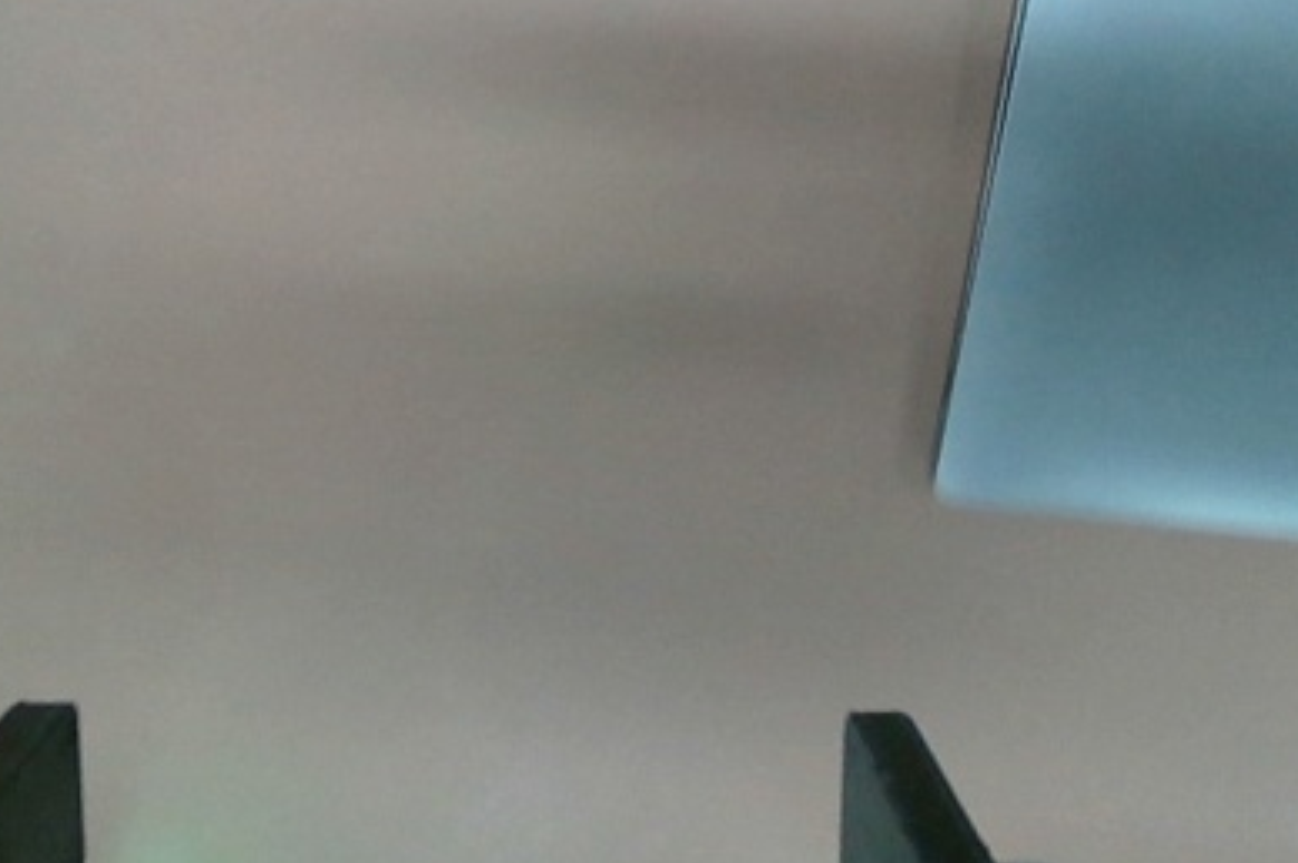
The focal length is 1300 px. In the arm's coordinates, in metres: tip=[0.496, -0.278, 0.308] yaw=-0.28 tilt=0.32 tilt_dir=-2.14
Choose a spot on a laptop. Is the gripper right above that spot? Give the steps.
Laptop: pixel (1286, 296)
Where the gripper would land: (599, 77)
Offset right in the picture ≈ 0.242 m
Offset up in the picture ≈ -0.076 m
Picture right, in the arm's axes = (cos(yaw), sin(yaw)) = (cos(-0.28), sin(-0.28)) = (0.961, -0.276)
Picture up, in the arm's axes = (-sin(yaw), cos(yaw)) = (0.276, 0.961)
Move = offset right × picture right + offset up × picture up = 0.242 × (0.961, -0.276) + (-0.076) × (0.276, 0.961) = (0.212, -0.140) m
Goal = tip + move = (0.496, -0.278) + (0.212, -0.140) = (0.708, -0.418) m
Length of the move = √(0.212² + (-0.140)²) = 0.254 m
Lined up (within 0.02 m)? 0.254 ≥ 0.02, so no
